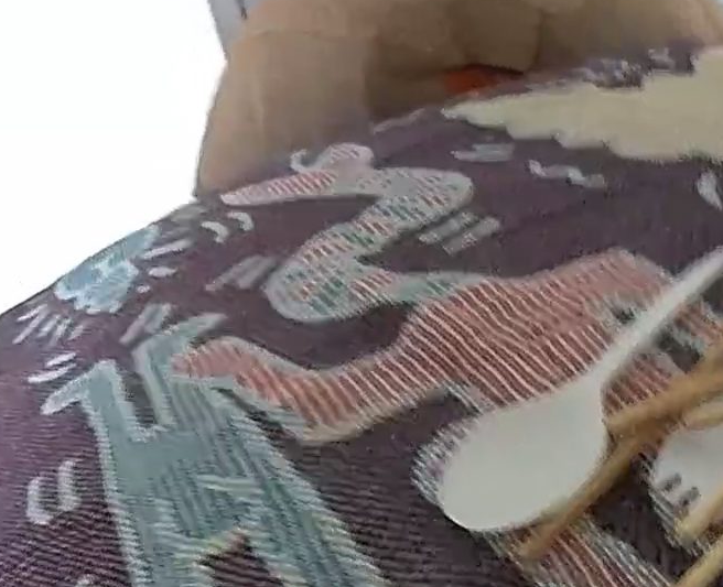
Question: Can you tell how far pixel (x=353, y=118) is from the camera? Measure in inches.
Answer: 27.0 inches.

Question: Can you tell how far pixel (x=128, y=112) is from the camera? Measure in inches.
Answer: 60.9 inches.

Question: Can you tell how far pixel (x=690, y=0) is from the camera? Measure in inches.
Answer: 23.4 inches.

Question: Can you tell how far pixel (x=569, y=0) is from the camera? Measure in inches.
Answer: 25.3 inches.

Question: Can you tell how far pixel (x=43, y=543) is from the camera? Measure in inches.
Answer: 8.5 inches.

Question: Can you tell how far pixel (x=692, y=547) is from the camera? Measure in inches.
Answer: 5.2 inches.

